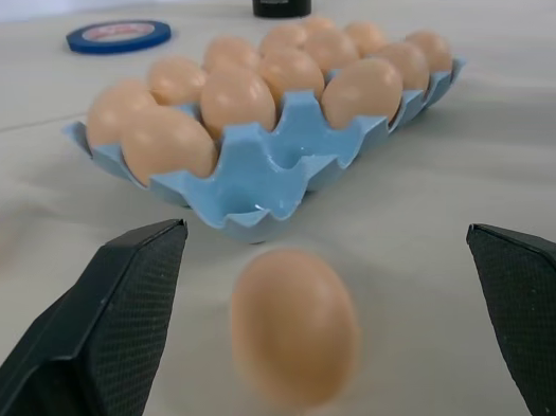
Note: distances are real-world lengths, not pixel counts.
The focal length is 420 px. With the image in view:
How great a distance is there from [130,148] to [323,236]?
0.097 meters

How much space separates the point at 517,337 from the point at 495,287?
0.013 m

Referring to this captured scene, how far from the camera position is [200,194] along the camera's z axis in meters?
0.187

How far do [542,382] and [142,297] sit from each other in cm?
7.3

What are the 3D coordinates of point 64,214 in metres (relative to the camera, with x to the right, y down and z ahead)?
(-0.108, 0.003, 0.216)

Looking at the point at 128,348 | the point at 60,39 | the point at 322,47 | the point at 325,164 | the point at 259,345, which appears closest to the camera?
the point at 128,348

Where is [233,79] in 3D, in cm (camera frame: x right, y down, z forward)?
(-2.4, -6.9, 22.6)

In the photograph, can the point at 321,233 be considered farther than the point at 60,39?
No

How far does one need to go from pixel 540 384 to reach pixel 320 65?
24.1cm

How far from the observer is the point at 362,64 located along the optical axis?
9.10 inches

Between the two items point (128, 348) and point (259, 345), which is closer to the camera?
point (128, 348)

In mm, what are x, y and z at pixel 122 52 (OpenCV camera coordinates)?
(-165, -166, 450)

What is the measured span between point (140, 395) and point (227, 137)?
0.145 metres

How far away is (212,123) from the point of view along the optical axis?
22.1 cm

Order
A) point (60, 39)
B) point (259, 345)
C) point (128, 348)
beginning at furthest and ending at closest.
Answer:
point (60, 39)
point (259, 345)
point (128, 348)

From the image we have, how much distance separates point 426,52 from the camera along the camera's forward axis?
279 mm

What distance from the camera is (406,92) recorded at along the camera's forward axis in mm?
249

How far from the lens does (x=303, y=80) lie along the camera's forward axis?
0.802ft

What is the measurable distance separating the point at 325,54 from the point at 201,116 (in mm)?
103

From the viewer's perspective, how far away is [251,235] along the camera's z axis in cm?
18.5

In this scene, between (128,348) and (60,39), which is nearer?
(128,348)

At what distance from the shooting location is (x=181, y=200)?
193 millimetres

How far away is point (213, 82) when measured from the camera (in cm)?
22.8
